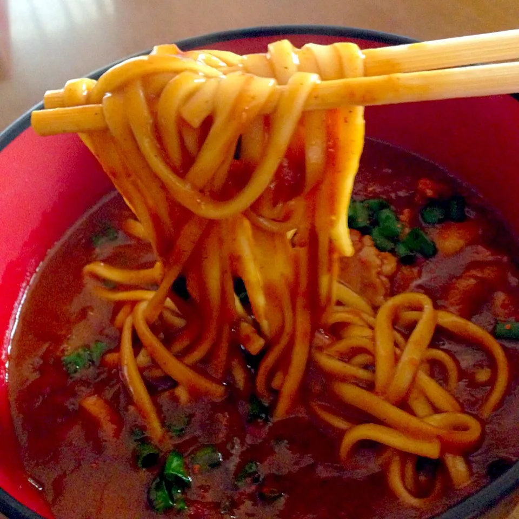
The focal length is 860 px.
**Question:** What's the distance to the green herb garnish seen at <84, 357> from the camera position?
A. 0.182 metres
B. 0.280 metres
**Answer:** B

